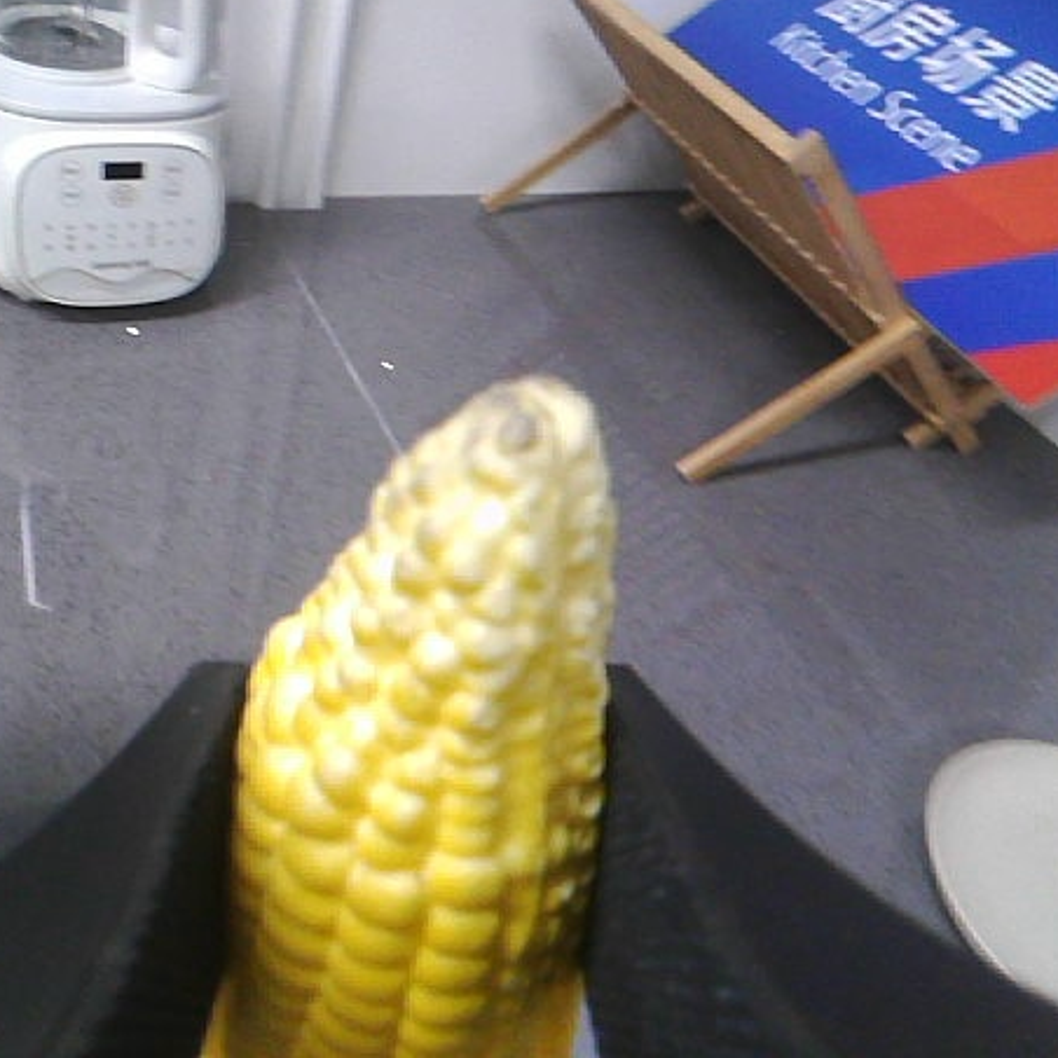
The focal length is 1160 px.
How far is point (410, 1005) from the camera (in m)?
0.09
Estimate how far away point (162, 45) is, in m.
0.84
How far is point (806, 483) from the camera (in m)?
0.90
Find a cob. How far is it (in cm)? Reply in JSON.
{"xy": [420, 754], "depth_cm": 9.1}
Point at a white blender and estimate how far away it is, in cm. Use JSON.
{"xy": [85, 104], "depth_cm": 80.7}
